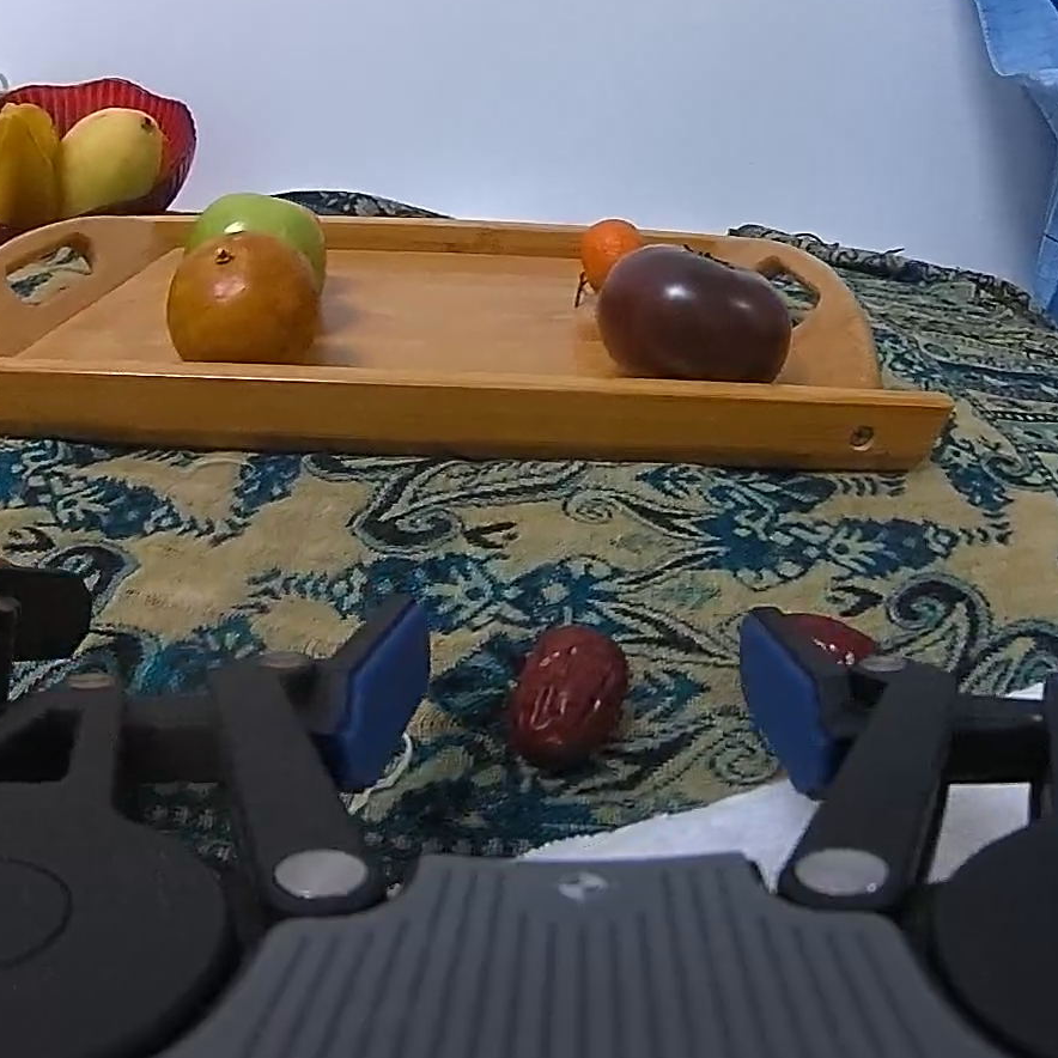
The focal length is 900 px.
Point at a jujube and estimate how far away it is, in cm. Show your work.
Location: (570, 694)
Opposite edges: (515, 684), (622, 713)
Size in pixels = √((622 - 515)² + (713 - 684)²) = 111 px
Physical size ≈ 2.2 cm
Distance from the camera = focal length × physical size / size in pixels = 900 × 2.2 / 111 = 17.8 cm
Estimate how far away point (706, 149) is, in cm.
78.6
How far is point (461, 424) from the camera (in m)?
0.268
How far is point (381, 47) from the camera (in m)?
0.754
